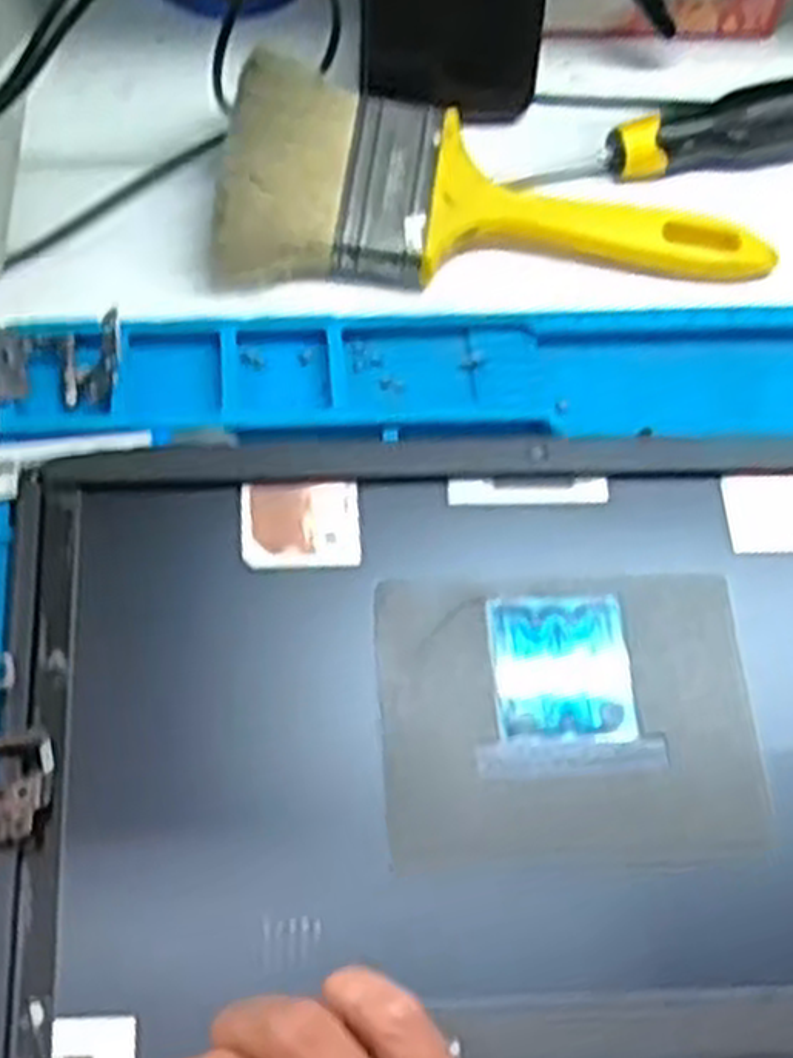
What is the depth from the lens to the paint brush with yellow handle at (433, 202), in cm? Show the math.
Edges: (210, 234), (772, 245)
Real size parallel to the image plane: about 22.4 cm
Apparent size = sqrt((772 - 210)^2 + (245 - 234)^2) = 562 px
Focal length: about 1210 px
Depth = focal length * real size / apparent size = 1210 * 22.4 / 562 = 48.2 cm
